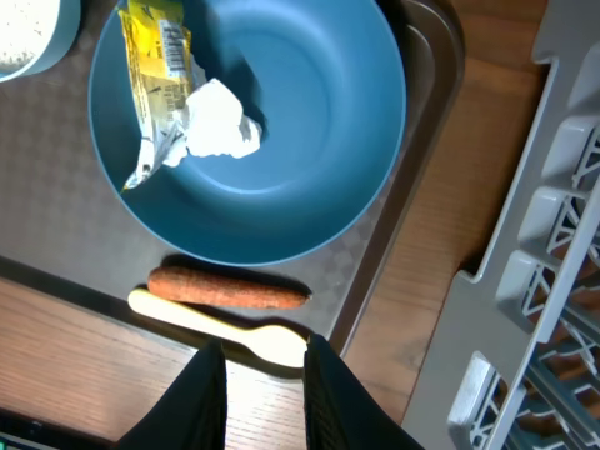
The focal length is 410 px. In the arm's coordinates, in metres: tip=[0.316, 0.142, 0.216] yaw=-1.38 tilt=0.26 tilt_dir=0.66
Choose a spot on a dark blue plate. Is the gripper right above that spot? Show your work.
Dark blue plate: at (303, 54)
Going straight down, the gripper lands at: (291, 214)
Gap right in the picture: about 0.005 m
Gap up in the picture: about 0.112 m
Picture right, in the arm's axes = (cos(yaw), sin(yaw)) = (cos(-1.38), sin(-1.38)) = (0.190, -0.982)
Picture up, in the arm's axes = (-sin(yaw), cos(yaw)) = (0.982, 0.190)
Move = gap right * picture right + gap up * picture up = 0.005 * (0.190, -0.982) + 0.112 * (0.982, 0.190) = (0.111, 0.016) m
Goal = tip + move = (0.316, 0.142) + (0.111, 0.016) = (0.427, 0.158) m
Length of the move = sqrt(0.111^2 + 0.016^2) = 0.112 m
Lined up (within 0.02 m)? 0.112 >= 0.02, so no
